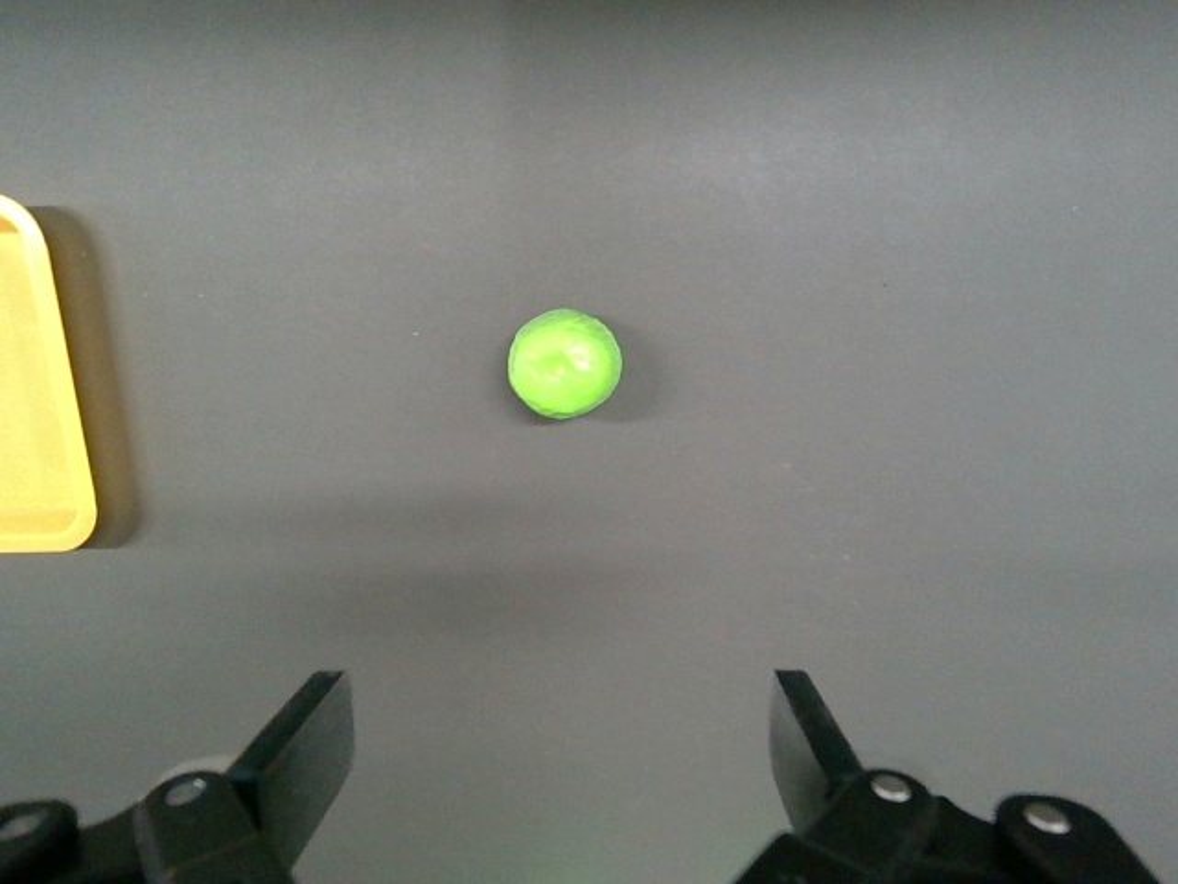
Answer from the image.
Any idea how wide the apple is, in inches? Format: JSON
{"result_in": 3.0}
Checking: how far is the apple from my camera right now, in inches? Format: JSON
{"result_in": 17.8}
